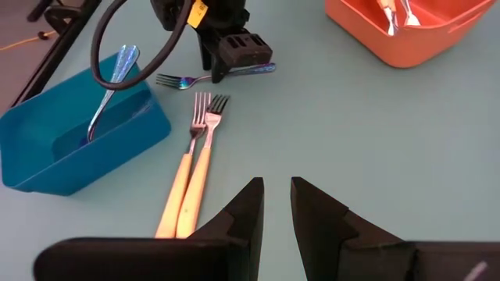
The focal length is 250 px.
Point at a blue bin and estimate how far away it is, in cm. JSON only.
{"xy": [32, 124], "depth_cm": 34.6}
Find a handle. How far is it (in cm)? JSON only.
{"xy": [190, 209], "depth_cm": 27.7}
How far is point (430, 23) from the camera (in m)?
0.361
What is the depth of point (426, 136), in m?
0.290
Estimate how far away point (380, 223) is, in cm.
25.4
